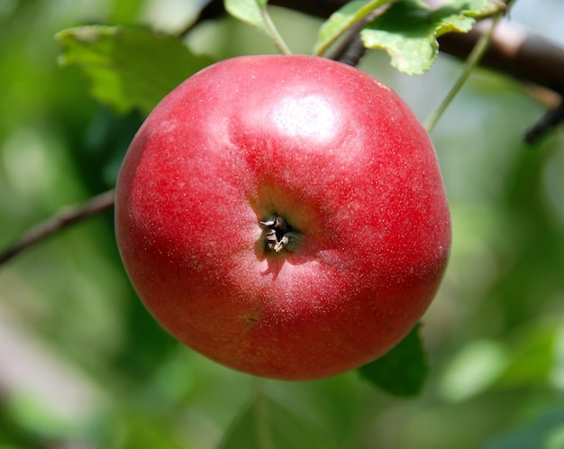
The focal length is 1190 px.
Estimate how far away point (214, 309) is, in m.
0.24
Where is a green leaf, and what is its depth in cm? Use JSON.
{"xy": [128, 63], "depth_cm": 31.2}
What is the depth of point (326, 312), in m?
0.24
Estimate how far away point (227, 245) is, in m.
0.24
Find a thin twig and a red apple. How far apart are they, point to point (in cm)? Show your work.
Thin twig: at (464, 74), depth ≈ 28.7 cm
Red apple: at (283, 215), depth ≈ 24.7 cm
Difference across the image ≈ 5.6 cm
Depth difference = 28.7 - 24.7 = 4.0 cm
Total distance = √(difference across the image² + depth difference²) = √(5.6² + 4.0²) = 6.9 cm
